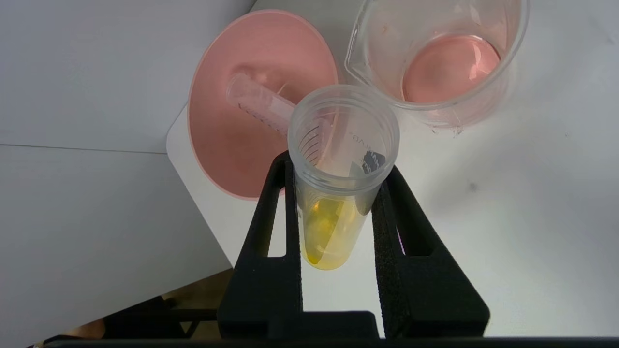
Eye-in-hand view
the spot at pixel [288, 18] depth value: 23.0 cm.
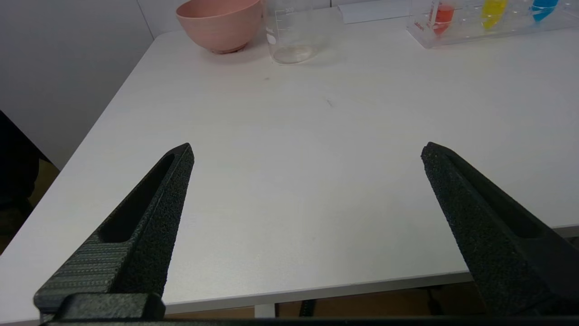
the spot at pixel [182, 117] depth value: 38.5 cm.
